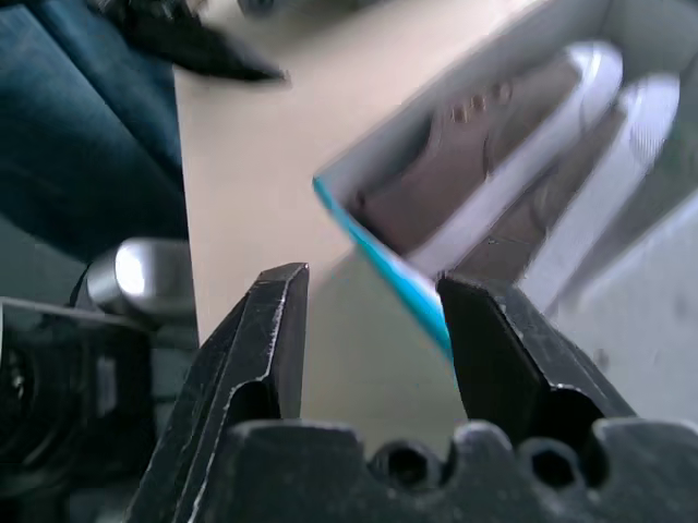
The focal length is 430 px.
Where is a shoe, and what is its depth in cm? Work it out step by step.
Pixel: (541, 240)
Endpoints: (556, 165), (614, 217)
Apparent size = √((614 − 556)² + (217 − 165)²) = 78 px
True size ≈ 3.8 cm
Distance from the camera = focal length × true size ÷ apparent size = 430 × 3.8 ÷ 78 = 20.9 cm
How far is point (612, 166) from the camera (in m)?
0.20
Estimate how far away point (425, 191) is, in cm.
22.3
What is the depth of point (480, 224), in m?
0.22
